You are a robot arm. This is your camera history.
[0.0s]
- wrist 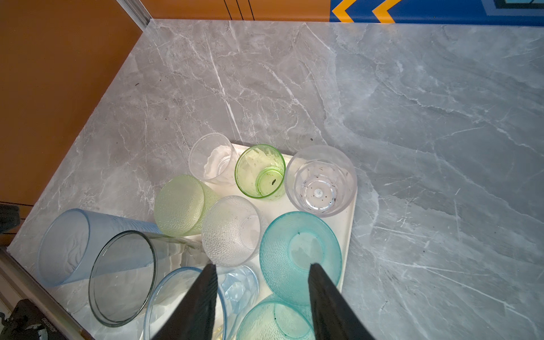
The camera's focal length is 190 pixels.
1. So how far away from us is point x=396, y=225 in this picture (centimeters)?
27.2 centimeters
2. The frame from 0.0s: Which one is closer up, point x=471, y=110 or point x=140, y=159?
point x=471, y=110
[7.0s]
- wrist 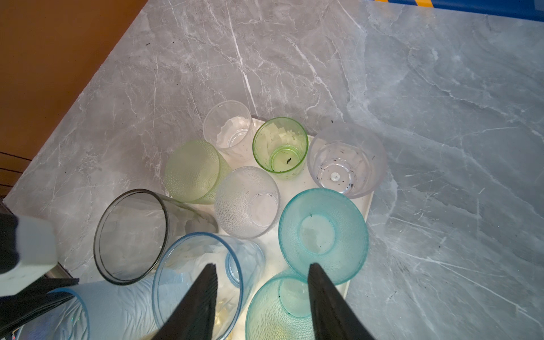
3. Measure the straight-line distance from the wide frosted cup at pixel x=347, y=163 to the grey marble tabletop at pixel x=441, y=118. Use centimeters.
16.2 centimeters
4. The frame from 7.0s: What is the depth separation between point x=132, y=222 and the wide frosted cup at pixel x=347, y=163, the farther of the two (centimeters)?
8.0 centimeters
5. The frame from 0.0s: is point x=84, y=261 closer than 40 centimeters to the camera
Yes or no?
yes
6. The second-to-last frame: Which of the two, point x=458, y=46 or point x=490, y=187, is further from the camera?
point x=458, y=46
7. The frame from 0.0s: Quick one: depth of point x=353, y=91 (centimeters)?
35.7 centimeters
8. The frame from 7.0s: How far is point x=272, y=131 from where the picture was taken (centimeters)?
27.8 centimeters
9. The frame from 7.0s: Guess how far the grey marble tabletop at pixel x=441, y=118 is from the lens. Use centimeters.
29.4 centimeters
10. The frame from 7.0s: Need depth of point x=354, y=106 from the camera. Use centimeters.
32.9 centimeters
